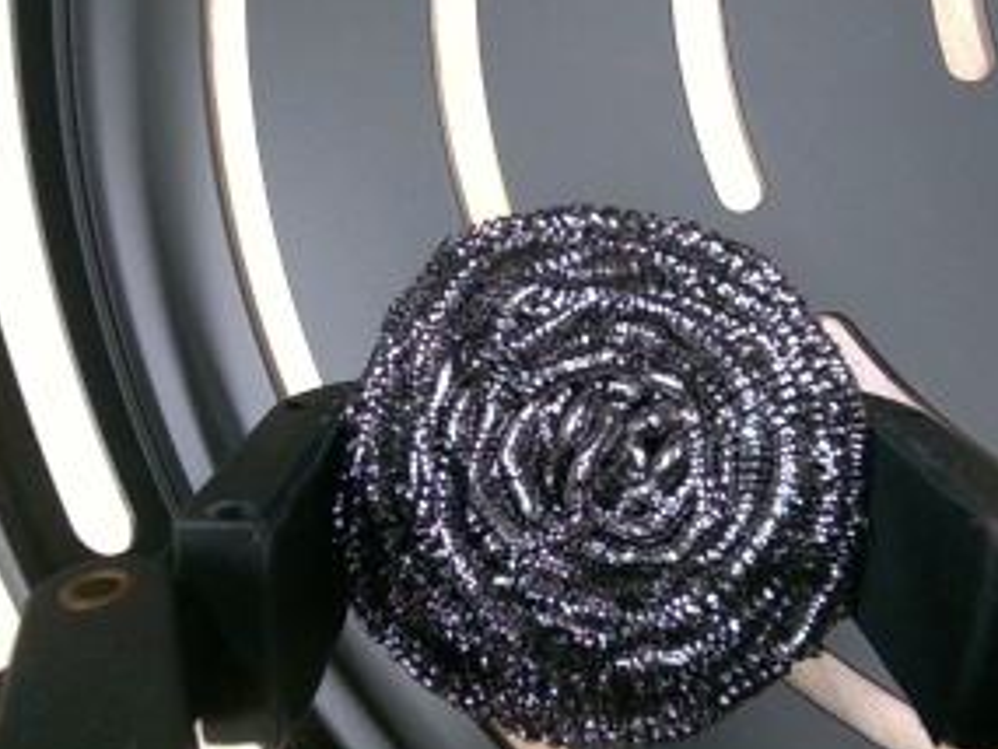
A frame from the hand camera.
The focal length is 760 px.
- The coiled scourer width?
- approx. 56 mm
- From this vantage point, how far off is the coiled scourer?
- approx. 79 mm
